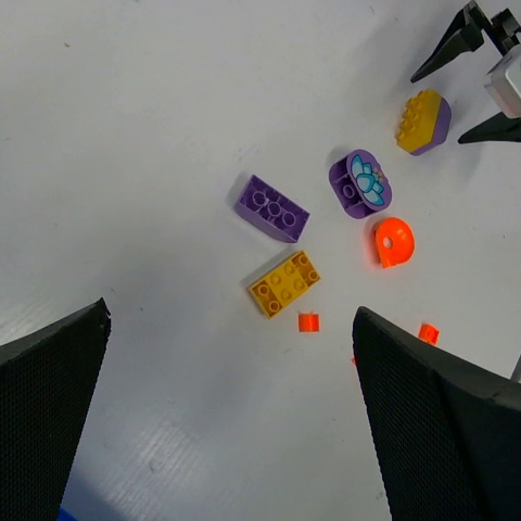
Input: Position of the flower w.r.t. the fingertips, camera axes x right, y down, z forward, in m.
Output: (0.115, -0.092, 0.249)
